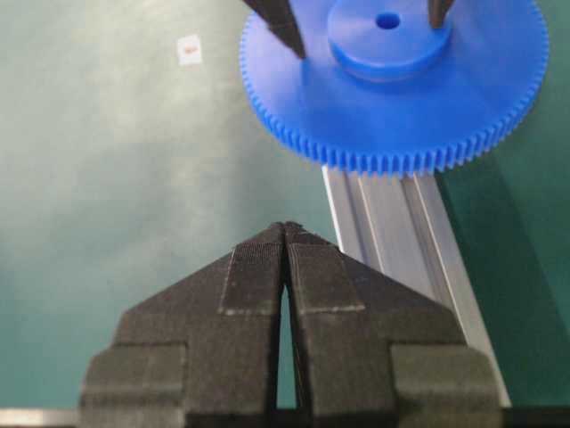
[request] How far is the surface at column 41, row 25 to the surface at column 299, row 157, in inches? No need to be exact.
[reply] 10 inches
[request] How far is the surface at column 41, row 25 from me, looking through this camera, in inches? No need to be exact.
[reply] 19 inches
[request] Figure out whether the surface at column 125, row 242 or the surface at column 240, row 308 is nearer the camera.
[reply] the surface at column 240, row 308
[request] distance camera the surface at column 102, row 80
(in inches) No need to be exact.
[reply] 17 inches
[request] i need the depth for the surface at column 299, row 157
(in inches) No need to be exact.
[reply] 14 inches
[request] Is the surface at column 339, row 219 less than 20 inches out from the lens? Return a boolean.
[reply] true
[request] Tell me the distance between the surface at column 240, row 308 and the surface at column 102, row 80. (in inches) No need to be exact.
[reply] 15 inches
